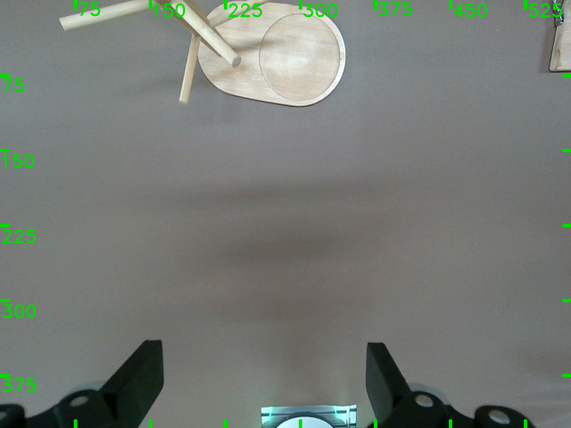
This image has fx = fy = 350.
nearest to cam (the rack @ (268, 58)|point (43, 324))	The rack @ (268, 58)
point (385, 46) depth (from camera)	511 mm
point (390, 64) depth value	518 mm
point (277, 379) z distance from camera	678 mm
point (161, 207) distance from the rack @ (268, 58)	292 mm
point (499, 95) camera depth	532 mm
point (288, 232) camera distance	592 mm
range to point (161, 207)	578 mm
